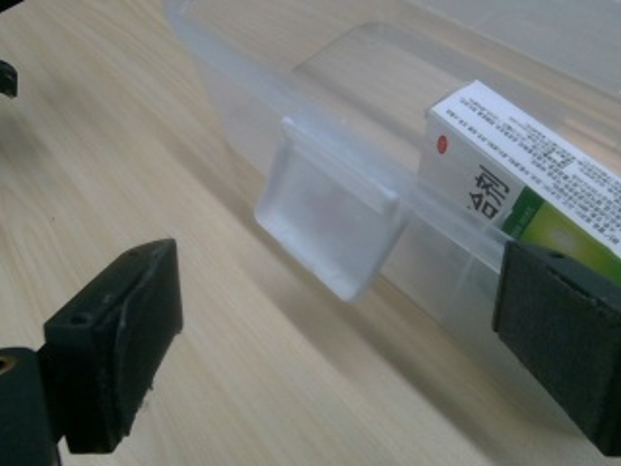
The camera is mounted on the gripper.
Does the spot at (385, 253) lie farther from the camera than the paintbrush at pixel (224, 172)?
There isn't a paintbrush in this view.
Does the photo show a green-and-white box?
Yes.
